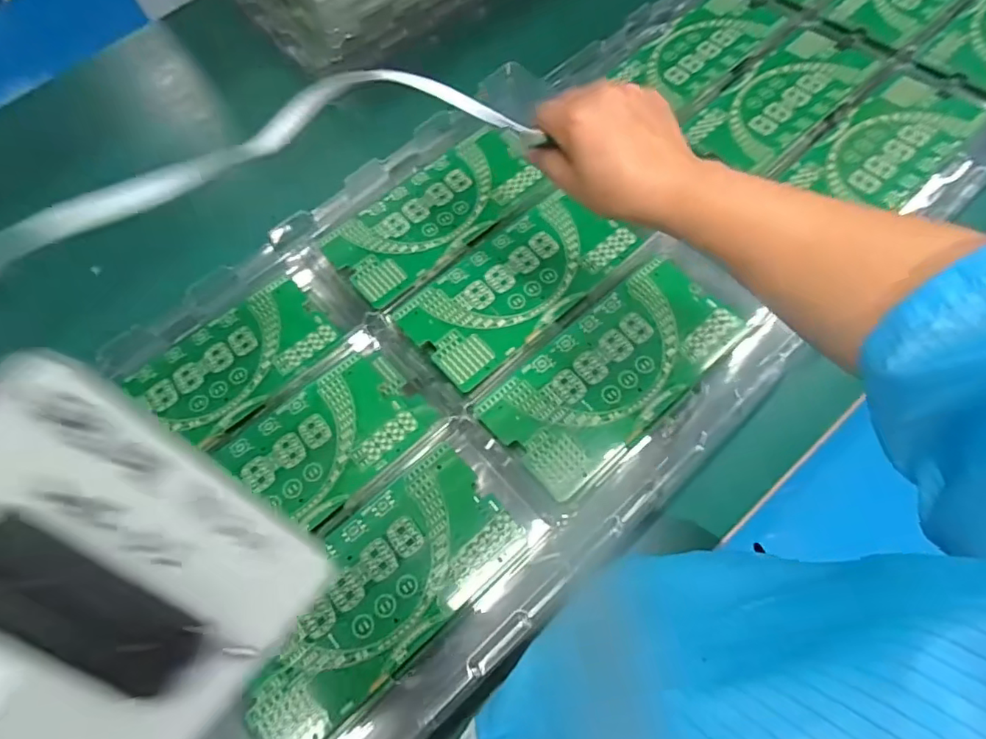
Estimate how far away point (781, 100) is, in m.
0.649
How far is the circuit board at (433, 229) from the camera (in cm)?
59.1
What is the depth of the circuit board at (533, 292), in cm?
54.6
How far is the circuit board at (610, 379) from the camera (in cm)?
49.8
